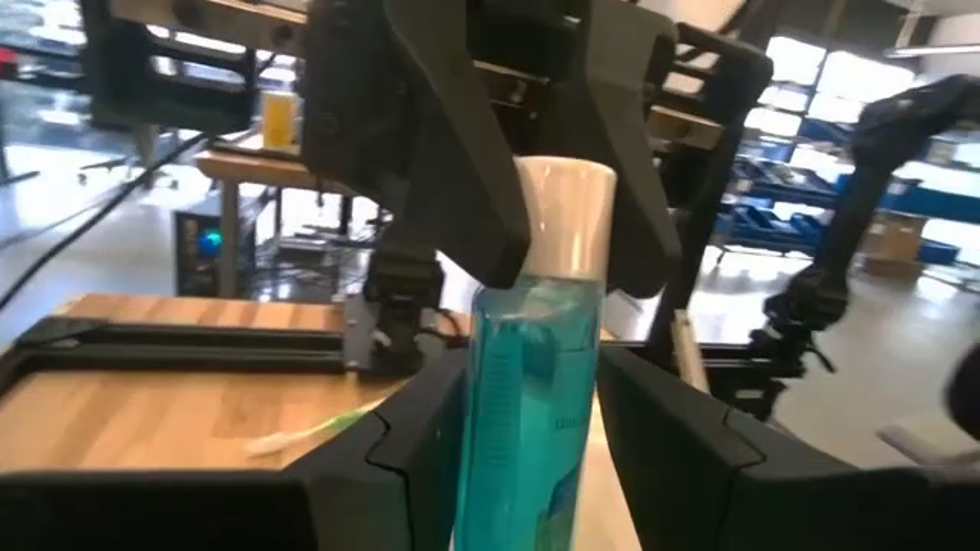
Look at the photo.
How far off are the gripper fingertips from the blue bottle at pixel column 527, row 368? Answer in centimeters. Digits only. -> 2.7
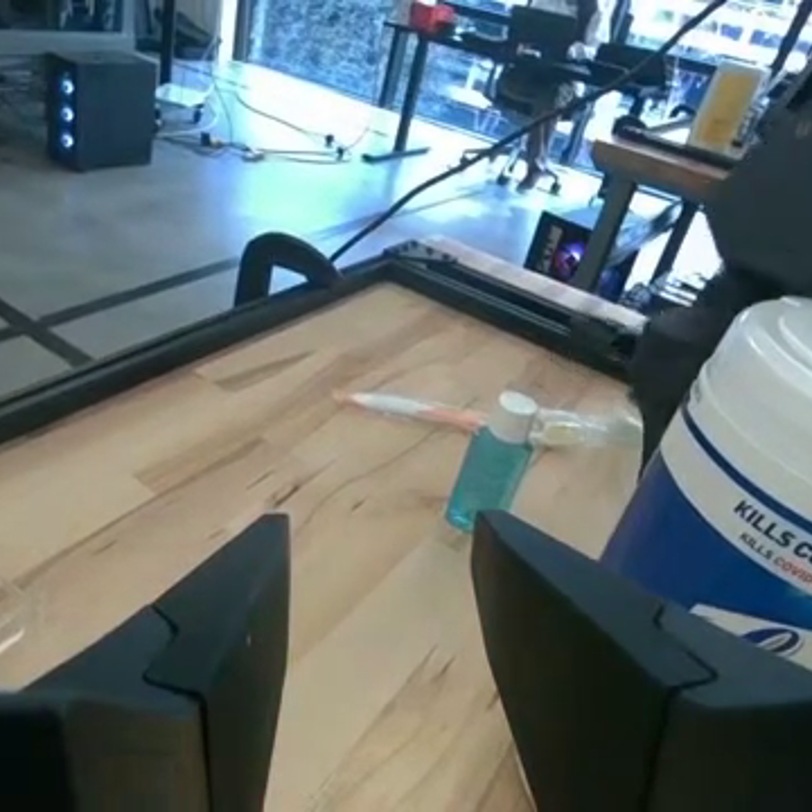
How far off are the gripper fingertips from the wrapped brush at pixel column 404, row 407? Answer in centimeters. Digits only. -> 44.6
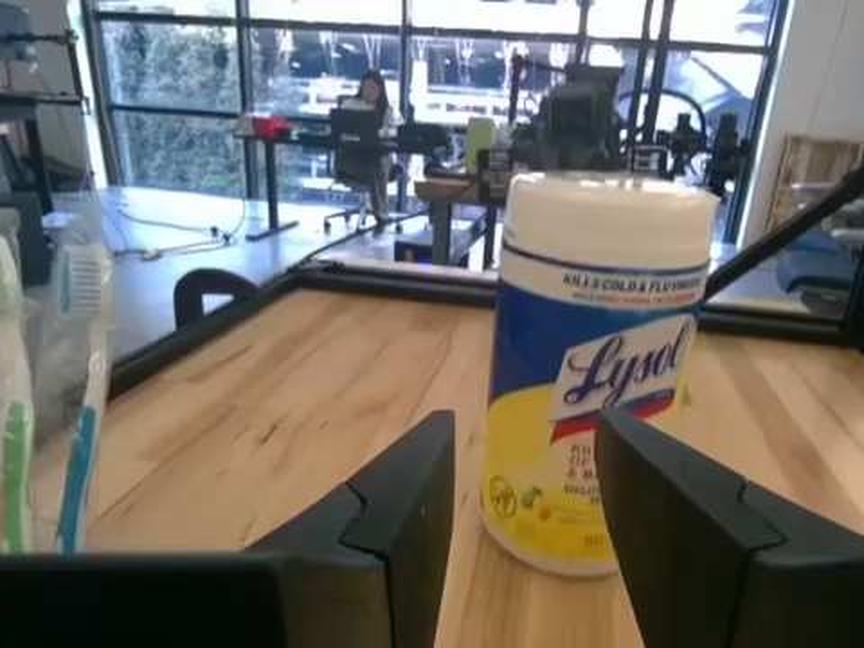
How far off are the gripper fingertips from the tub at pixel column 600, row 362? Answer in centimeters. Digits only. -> 17.6
